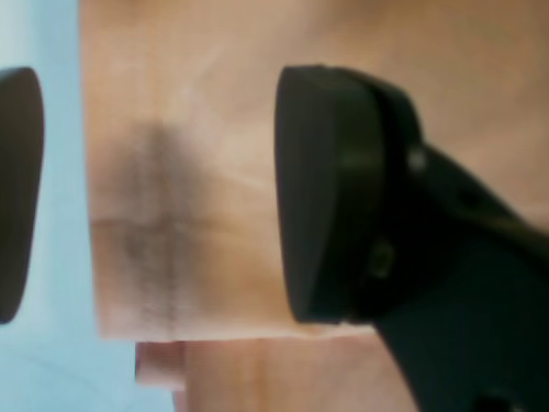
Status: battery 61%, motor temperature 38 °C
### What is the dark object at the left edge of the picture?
A gripper finger

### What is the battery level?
61%

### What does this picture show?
A blurry close-up of dark gripper fingers above a tan, slightly creased material lying on a pale blue surface.

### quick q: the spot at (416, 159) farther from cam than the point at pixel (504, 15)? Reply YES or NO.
NO

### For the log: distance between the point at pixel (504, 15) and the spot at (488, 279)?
10.8 centimetres

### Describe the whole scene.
A creased tan material, possibly cloth or paper, covers most of the view, with a pale blue surface showing along the left side. Two dark gripper fingers are in view, one at the left edge and one right of the middle, and a shadow falls on the material between them. The image is quite blurry.

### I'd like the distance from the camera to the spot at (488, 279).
7.6 centimetres

